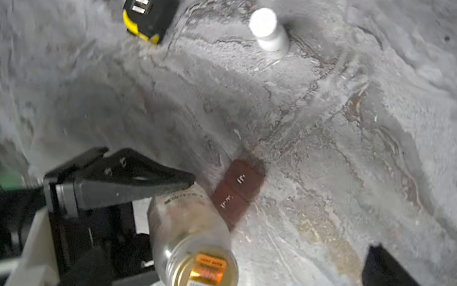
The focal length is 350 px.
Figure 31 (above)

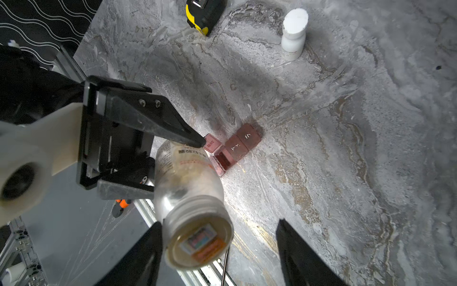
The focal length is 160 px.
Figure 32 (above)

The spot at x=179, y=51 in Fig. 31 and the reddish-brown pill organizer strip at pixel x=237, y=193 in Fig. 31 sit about 199 mm from each other.
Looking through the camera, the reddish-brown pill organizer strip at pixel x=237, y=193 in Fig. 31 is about 401 mm away.
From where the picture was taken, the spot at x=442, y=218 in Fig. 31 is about 352 mm away.
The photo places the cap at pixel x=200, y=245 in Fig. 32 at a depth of 88 mm.
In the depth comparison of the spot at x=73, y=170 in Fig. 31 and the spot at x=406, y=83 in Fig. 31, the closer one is the spot at x=73, y=170 in Fig. 31.
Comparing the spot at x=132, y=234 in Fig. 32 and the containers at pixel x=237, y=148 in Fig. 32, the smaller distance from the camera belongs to the containers at pixel x=237, y=148 in Fig. 32.
